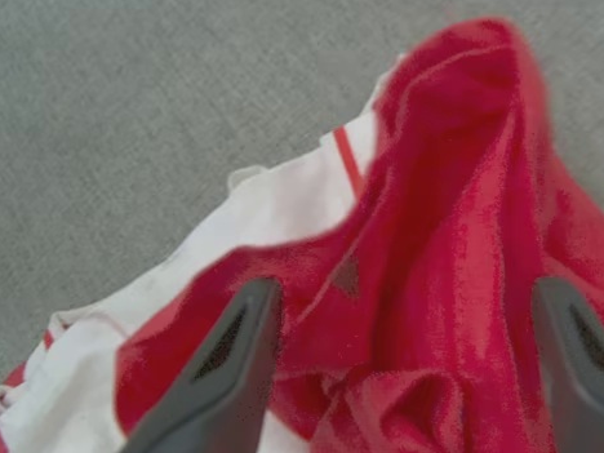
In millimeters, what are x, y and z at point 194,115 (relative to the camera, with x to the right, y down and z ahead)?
(-35, -37, 222)

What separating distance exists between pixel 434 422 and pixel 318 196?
0.221ft

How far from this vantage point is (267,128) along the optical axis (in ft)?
0.68

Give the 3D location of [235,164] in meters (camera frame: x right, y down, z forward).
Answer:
(-0.020, -0.020, 0.208)

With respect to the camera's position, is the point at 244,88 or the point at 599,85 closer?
the point at 599,85

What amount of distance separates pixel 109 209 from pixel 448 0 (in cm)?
13.1

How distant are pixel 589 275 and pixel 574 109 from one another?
0.182 ft

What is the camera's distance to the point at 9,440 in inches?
7.06

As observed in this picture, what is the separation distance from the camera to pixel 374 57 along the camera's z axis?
20.3 centimetres

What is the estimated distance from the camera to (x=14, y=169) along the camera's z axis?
24.7cm

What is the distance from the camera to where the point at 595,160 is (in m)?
0.16

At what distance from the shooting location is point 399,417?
142 millimetres

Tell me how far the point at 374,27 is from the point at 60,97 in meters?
0.12

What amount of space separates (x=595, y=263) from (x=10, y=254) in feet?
0.63

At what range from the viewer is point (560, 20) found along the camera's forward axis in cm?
18.5

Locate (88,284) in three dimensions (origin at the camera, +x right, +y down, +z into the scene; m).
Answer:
(-0.068, 0.019, 0.215)

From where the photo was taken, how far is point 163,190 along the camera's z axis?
21.5 cm

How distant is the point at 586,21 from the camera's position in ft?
0.60

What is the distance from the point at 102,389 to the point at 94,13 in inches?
6.05
